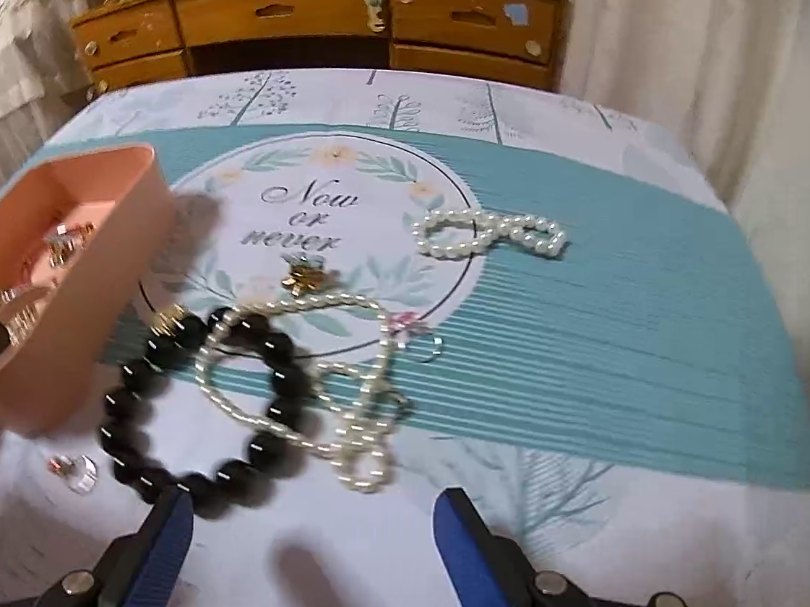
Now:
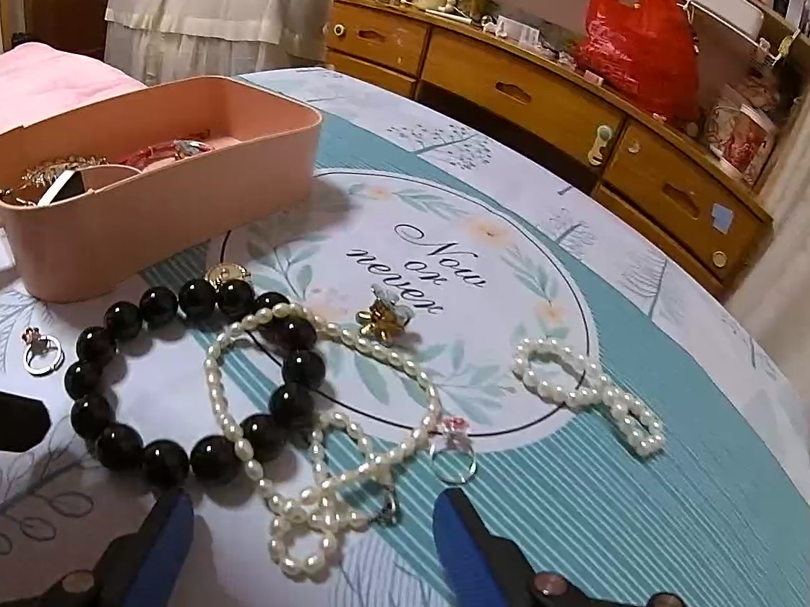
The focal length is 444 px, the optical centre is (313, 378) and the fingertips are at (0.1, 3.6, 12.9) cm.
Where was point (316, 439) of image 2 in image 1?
[319, 391]
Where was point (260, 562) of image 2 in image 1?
[341, 498]
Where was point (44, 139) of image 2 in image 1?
out of view
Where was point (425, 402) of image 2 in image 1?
[374, 315]
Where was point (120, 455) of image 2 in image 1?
[197, 497]
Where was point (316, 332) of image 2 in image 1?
[265, 316]
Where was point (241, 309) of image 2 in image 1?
[199, 336]
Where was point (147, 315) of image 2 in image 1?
[134, 387]
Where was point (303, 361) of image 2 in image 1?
[274, 345]
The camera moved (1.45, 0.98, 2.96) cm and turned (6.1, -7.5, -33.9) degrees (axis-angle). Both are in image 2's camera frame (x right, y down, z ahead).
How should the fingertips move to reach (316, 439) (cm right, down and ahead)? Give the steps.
In image 1: (319, 391)
Lens distortion: small
Without the rotation = (319, 391) rotated by (-6.1, 7.5, 33.9) degrees = (352, 454)
Disparity in x = 352 − 316 = 36 px
Pixels from centre = 352 − 313 = 39 px
Depth = (focal length × move right − pixels from centre × move ahead) / disparity = (444 × 1.45 − 39 × 2.96) / 36 = (643.8 − 115.44) / 36 = 528.36 / 36 = 14.7 cm
Right of the camera = (x − centre x) × depth / focal length = (316 − 313) × 14.7 / 444 = 0.1 cm
Down from the camera = (y − centre y) × depth / focal length = (439 − 378) × 14.7 / 444 = 2.0 cm
From the fingertips = (right, down, depth) − fingertips = (0.1, 2.0, 14.7) − (0.1, 3.6, 12.9) = (0.0, -1.6, 1.8) cm
Between the fingers? no
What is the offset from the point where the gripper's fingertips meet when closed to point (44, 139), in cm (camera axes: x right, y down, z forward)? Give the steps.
In image 1: out of view, so can't triangulate
Depth ≈ 20.1 cm
Right of the camera ≈ -16.1 cm
Down from the camera ≈ -14.3 cm
From the fingertips = (right, down, depth) − fingertips = (-16.1, -14.3, 20.1) − (0.1, 3.6, 12.9) = (-16.2, -17.9, 7.2) cm
Between the fingers? no
